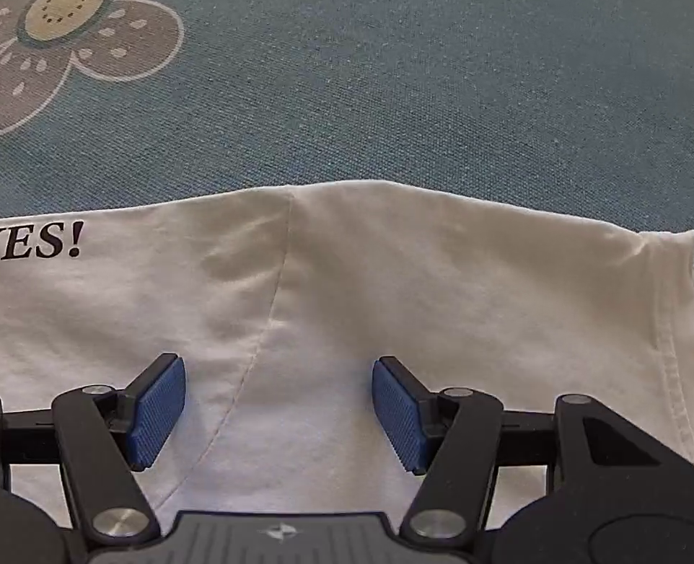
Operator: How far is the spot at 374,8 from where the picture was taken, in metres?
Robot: Maybe 0.231 metres.
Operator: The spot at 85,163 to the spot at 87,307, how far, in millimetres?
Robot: Looks like 65 millimetres.
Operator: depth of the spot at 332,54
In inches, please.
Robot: Roughly 8.6 inches.
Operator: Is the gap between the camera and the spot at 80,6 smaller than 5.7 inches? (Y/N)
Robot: N
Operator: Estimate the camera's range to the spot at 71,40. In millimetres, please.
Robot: The camera is 228 millimetres from the spot at 71,40.
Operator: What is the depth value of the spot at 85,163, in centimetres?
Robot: Maybe 19.7 centimetres.
